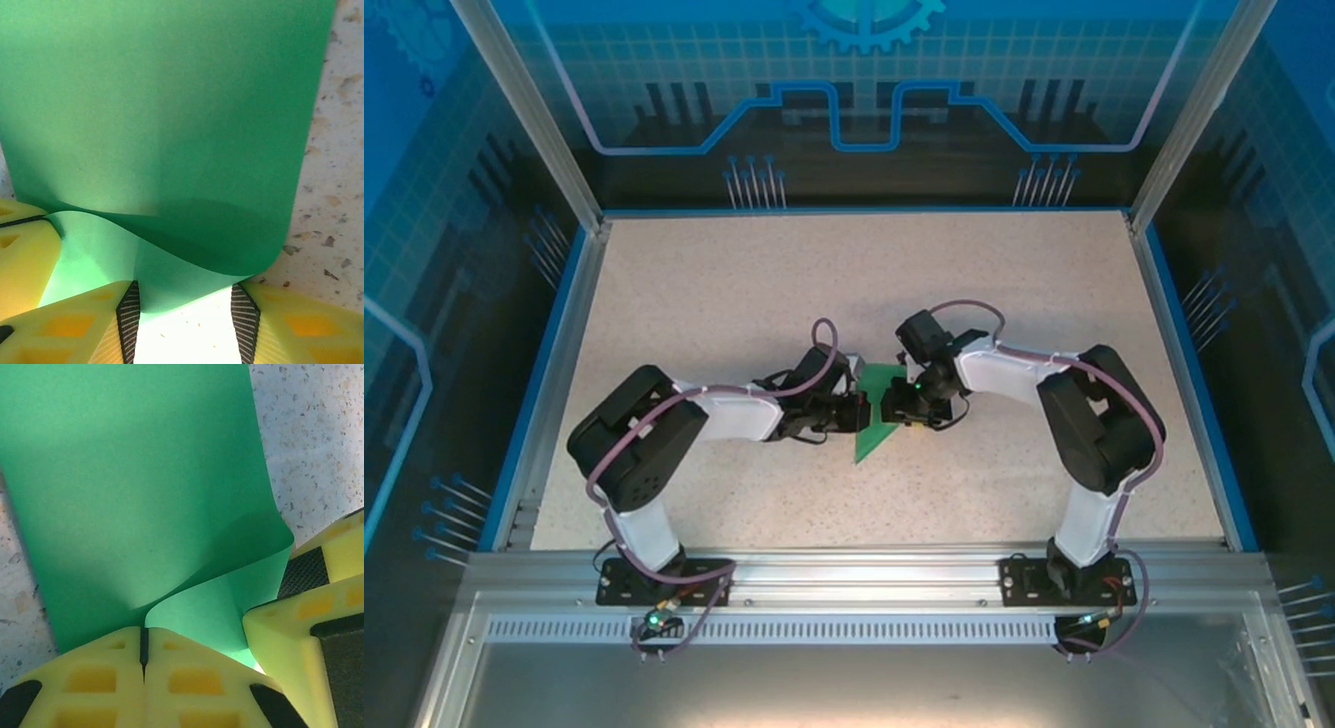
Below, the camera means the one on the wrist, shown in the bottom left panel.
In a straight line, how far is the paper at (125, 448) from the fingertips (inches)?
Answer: approx. 2.2 in
